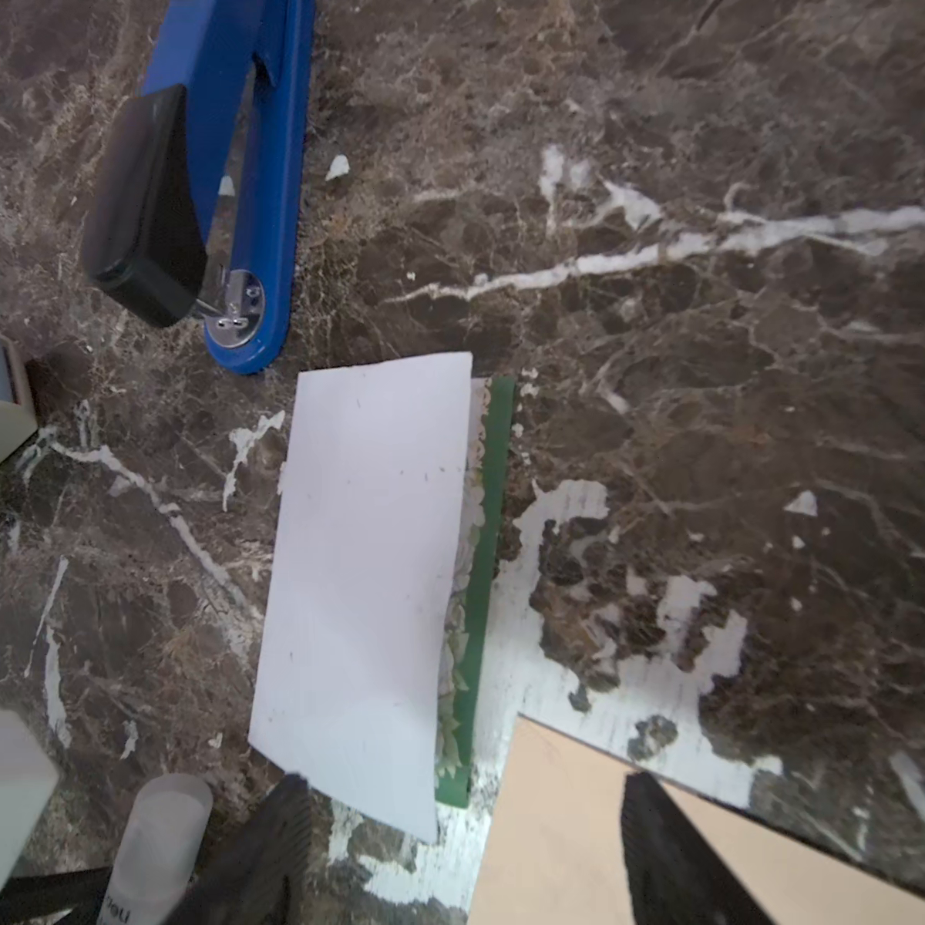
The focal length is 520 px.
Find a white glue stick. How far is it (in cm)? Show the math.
Pixel: (166, 823)
Endpoints: (120, 842), (193, 865)
Span in pixels = √((193 − 120)² + (865 − 842)²) = 77 px
Real span ≈ 2.6 cm
Distance from the camera = focal length × real span / span in pixels = 520 × 2.6 / 77 = 17.6 cm
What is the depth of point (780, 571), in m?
0.134
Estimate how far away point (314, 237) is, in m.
0.200
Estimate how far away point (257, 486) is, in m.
0.199
